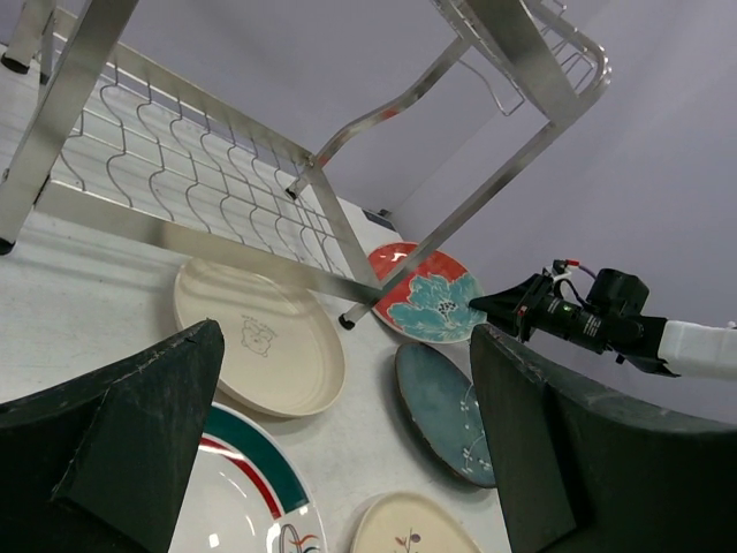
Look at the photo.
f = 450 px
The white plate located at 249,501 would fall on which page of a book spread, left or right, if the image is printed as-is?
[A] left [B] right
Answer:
A
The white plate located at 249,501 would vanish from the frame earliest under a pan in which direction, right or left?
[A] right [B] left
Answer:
A
